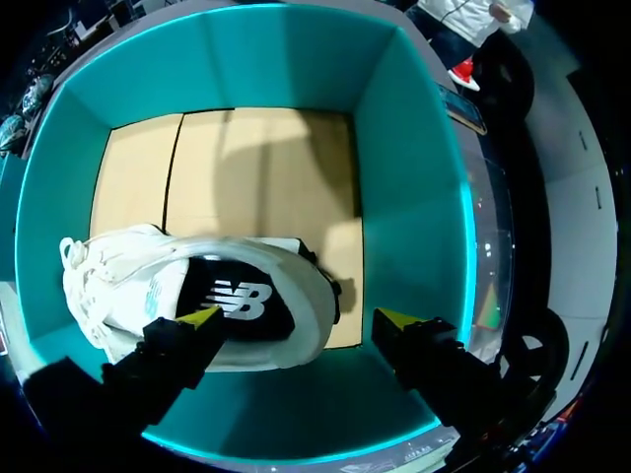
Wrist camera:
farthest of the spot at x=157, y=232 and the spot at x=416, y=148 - the spot at x=157, y=232
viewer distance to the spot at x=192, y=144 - 19.6 cm
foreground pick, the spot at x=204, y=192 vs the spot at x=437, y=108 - the spot at x=437, y=108
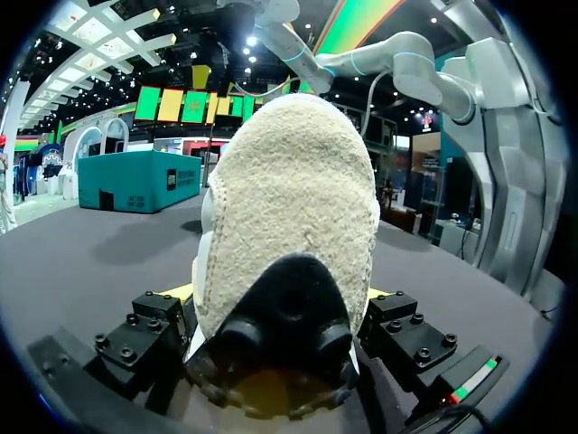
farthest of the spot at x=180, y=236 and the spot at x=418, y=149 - the spot at x=418, y=149
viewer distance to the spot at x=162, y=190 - 38.6 cm
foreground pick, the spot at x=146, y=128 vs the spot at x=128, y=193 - the spot at x=128, y=193
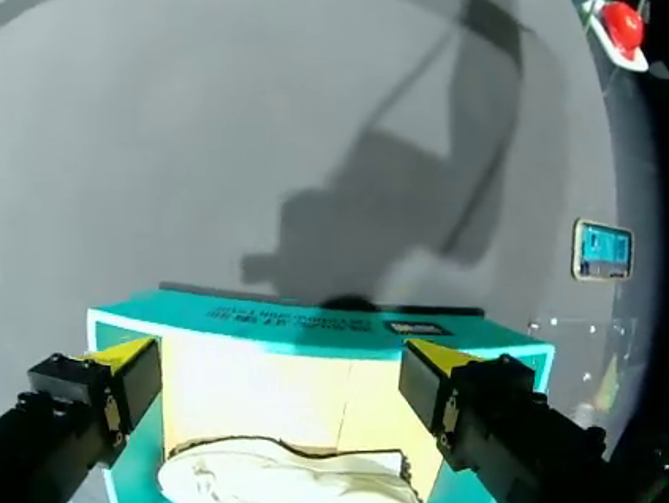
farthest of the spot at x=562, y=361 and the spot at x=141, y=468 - the spot at x=562, y=361
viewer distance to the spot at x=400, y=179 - 36.0 cm
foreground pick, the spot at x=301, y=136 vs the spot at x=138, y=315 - the spot at x=138, y=315
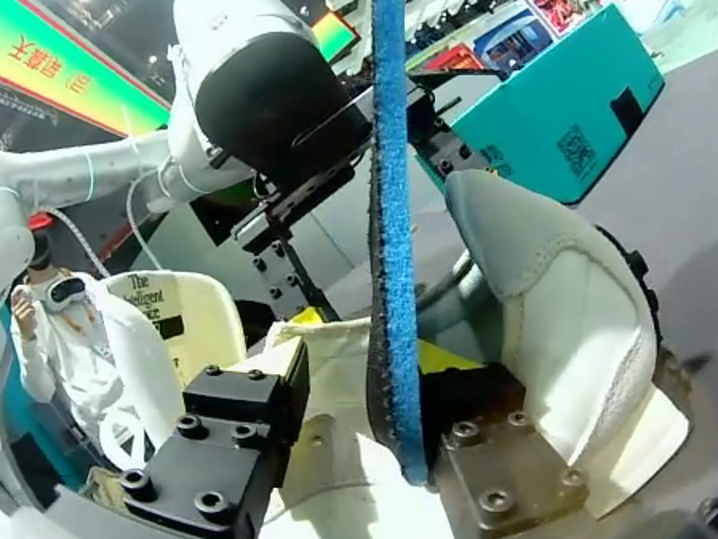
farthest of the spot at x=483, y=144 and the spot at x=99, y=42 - the spot at x=99, y=42
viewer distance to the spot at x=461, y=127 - 38.2 cm
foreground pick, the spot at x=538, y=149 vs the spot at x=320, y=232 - the spot at x=538, y=149
